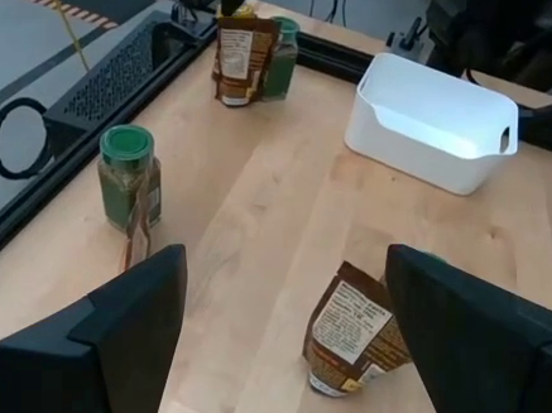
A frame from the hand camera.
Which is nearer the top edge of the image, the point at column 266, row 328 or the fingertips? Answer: the fingertips
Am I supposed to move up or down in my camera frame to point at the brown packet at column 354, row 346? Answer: down
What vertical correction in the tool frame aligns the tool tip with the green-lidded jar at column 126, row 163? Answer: 3.2 cm down
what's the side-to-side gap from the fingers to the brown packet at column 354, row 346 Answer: 6.7 cm to the right
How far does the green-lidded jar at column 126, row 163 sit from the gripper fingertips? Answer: 25.3 cm
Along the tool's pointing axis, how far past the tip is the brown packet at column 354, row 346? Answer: 14.5 cm
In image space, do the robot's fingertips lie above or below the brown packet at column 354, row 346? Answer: above
